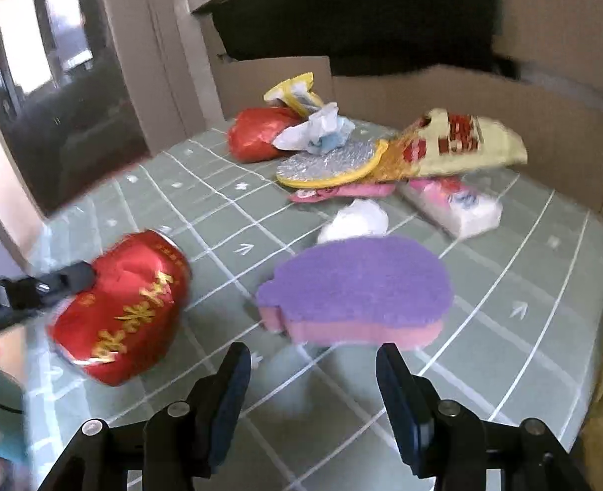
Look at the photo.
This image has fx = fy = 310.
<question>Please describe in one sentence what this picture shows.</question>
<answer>A purple-topped pink sponge lies in front of two black gripper fingers on a table, with a red can held by another black gripper at the left and a pile of wrappers, crumpled tissue and other small items behind.</answer>
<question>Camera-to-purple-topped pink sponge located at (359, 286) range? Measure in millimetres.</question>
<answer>155</answer>
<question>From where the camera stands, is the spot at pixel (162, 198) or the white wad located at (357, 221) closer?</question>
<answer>white wad located at (357, 221)</answer>
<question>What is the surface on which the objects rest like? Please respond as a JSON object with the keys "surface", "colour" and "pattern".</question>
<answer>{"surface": "covered table", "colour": "grey-green", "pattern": "crossing white lines with small arrow marks"}</answer>
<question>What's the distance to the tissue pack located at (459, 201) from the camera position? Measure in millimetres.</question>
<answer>220</answer>
